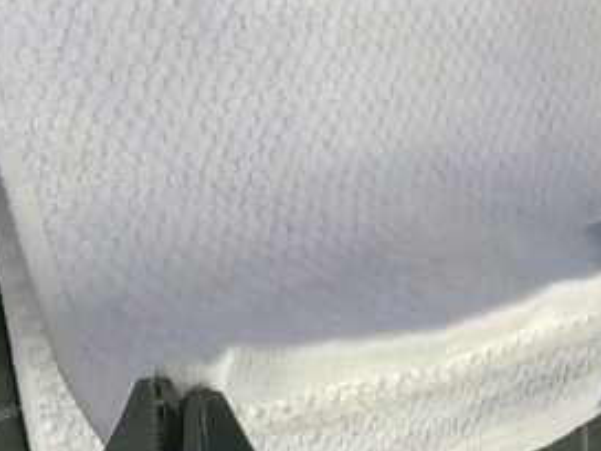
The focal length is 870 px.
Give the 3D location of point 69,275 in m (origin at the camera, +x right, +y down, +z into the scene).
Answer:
(-0.055, 0.012, 0.200)

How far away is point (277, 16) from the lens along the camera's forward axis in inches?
8.92

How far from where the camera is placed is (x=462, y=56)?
261 mm

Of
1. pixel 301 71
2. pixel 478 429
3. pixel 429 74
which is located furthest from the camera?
pixel 478 429

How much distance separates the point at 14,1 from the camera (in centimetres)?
19.0

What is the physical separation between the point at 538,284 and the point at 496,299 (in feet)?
0.046

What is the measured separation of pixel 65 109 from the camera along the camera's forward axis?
0.198 metres

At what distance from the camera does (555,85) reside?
0.281 meters

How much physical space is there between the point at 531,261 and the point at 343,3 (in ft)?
0.299

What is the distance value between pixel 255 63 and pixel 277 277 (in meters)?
0.055

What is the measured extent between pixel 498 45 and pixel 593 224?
2.42 inches

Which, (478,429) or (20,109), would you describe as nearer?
(20,109)

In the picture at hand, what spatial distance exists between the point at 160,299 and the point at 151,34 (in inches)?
2.51

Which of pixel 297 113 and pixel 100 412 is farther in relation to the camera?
pixel 297 113

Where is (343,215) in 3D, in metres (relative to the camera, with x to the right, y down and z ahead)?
(0.011, -0.002, 0.241)

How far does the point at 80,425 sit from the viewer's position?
0.213 metres

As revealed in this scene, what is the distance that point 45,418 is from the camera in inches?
8.15

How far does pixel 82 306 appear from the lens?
0.201m

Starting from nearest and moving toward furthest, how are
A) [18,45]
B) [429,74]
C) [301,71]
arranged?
1. [18,45]
2. [301,71]
3. [429,74]

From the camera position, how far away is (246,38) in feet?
0.729

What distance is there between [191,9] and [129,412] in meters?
0.120

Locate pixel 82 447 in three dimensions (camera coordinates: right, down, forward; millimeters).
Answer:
(-55, 57, 213)
